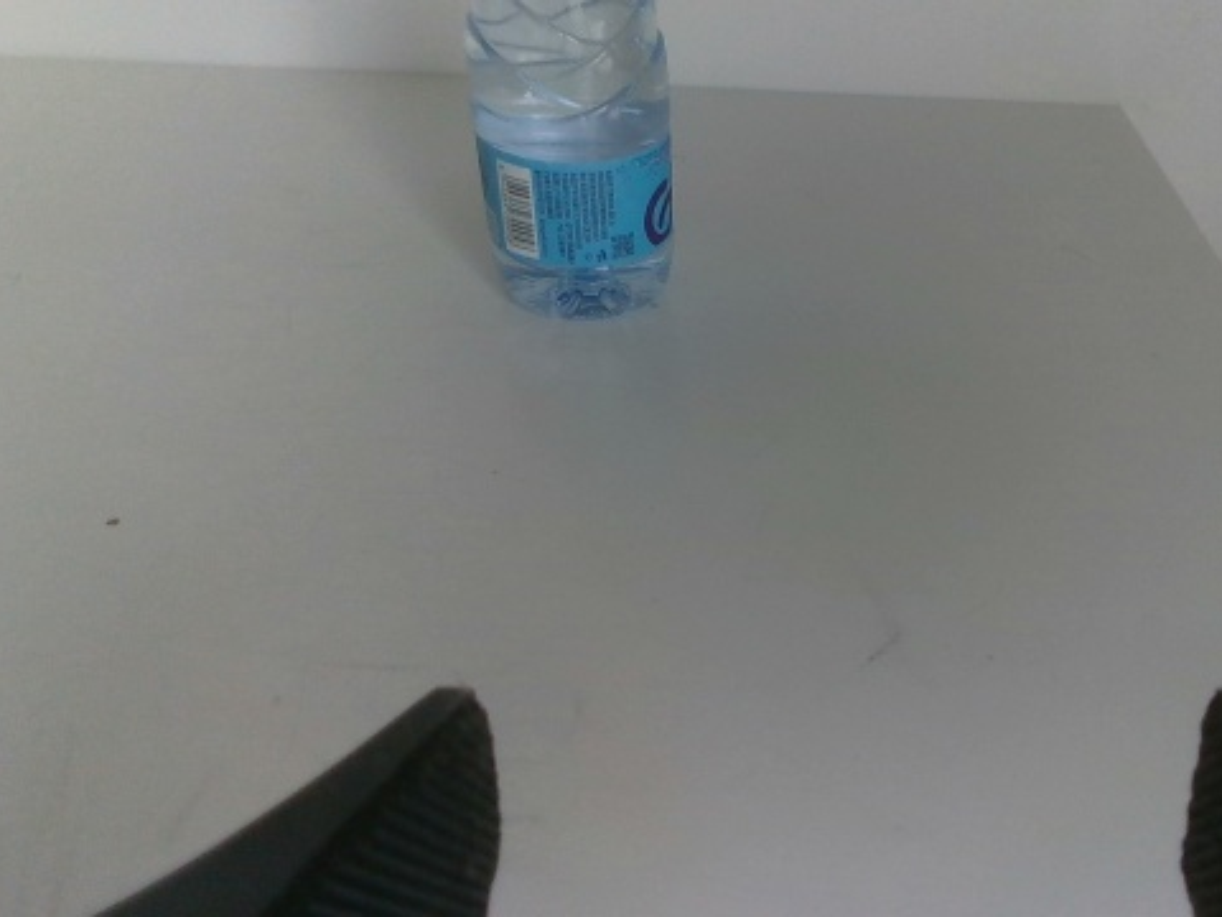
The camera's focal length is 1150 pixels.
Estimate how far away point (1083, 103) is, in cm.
62.1
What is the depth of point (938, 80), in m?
0.606
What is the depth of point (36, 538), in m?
0.317
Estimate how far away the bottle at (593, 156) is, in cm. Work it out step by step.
True size ≈ 6.4 cm
Opposite edges: (478, 161), (667, 154)
Size in the image = √((667 - 478)² + (161 - 154)²) = 189 px
Distance from the camera = focal length · true size / size in the image = 1150 · 6.4 / 189 = 38.9 cm
